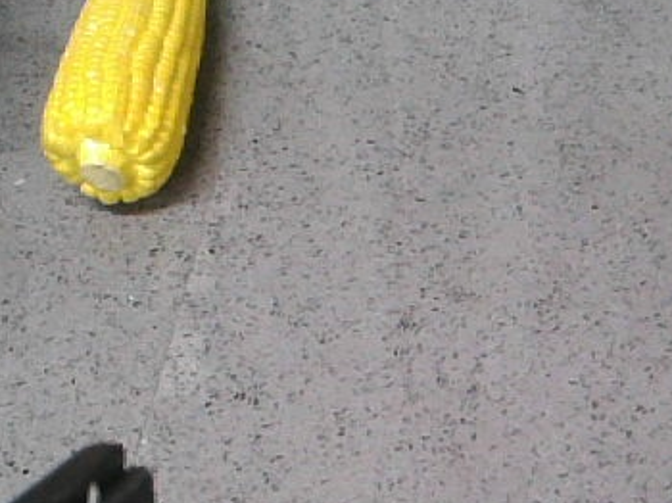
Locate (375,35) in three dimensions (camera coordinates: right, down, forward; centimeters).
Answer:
(1.9, -10.2, 44.6)

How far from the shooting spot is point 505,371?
0.326 meters

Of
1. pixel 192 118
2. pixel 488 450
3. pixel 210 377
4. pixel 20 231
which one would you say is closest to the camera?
pixel 488 450

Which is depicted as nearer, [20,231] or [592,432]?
[592,432]

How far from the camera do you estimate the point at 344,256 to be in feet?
1.195

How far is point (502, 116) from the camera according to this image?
1.331 ft

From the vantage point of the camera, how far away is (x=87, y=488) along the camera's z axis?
0.103 meters

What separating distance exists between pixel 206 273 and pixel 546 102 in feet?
0.542

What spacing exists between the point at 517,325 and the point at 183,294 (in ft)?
0.407

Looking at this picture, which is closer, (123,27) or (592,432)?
(592,432)

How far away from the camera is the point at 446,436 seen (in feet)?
1.026

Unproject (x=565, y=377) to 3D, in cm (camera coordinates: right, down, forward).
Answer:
(8.0, 4.4, 32.2)

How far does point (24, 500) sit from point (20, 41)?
394 mm

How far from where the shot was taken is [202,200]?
388 mm

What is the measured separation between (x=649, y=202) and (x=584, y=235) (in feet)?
0.107

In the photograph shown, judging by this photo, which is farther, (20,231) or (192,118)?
(192,118)

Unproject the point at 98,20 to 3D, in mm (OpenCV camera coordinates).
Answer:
(-93, -92, 390)

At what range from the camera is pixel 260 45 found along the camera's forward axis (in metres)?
0.447

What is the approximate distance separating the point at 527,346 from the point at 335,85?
6.26 inches

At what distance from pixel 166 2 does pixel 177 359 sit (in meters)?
0.155

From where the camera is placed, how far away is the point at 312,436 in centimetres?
31.7

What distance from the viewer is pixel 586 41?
433mm

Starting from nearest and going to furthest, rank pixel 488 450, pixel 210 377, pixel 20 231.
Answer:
pixel 488 450 < pixel 210 377 < pixel 20 231
